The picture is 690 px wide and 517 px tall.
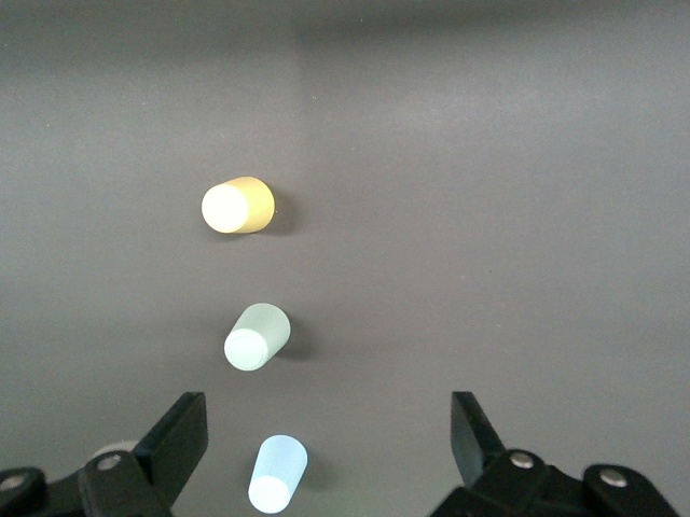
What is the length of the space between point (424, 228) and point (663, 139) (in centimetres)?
31.5

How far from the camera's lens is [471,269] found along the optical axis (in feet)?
1.85

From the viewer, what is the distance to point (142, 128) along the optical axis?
561 millimetres

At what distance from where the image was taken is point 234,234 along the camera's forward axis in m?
0.58

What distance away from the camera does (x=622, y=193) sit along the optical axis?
532 mm

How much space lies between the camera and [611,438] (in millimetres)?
596

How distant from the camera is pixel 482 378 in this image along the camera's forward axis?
59.3cm

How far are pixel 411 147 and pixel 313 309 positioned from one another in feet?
0.85

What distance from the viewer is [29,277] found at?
2.012 ft

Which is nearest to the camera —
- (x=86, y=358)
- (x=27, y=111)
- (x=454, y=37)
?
(x=454, y=37)

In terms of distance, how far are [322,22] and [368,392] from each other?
0.51m

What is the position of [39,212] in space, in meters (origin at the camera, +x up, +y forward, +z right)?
(0.068, 0.593, -0.443)

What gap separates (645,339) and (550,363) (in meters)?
0.13

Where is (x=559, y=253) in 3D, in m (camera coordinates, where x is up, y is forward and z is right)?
(0.009, 0.552, 0.281)

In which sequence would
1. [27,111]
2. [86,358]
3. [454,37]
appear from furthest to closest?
1. [86,358]
2. [27,111]
3. [454,37]

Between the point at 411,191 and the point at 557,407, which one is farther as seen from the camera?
the point at 557,407

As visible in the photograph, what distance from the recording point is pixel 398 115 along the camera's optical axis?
0.53 meters

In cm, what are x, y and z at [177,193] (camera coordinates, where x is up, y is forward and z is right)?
(9.2, 57.4, -23.5)

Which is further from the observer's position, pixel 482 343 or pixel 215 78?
pixel 482 343

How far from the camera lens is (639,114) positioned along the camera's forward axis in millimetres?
513

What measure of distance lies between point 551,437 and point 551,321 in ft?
0.59

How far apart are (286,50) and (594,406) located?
2.117ft

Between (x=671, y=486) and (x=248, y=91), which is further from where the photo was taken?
(x=671, y=486)
